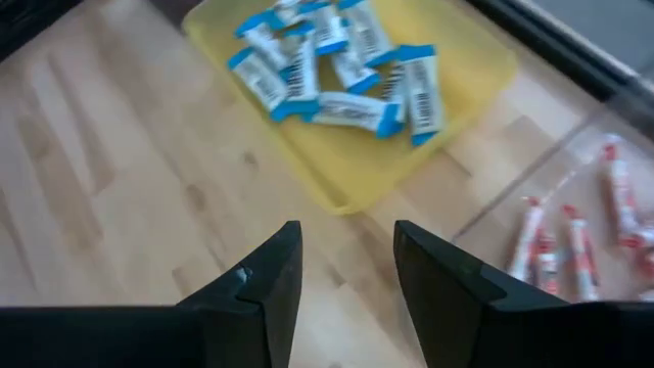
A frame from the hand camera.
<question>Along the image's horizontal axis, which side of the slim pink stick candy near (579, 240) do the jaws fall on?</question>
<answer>left</answer>
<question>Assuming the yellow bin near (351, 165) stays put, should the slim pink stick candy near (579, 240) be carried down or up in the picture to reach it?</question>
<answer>up</answer>
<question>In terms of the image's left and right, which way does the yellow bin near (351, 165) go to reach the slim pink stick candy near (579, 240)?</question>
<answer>right</answer>
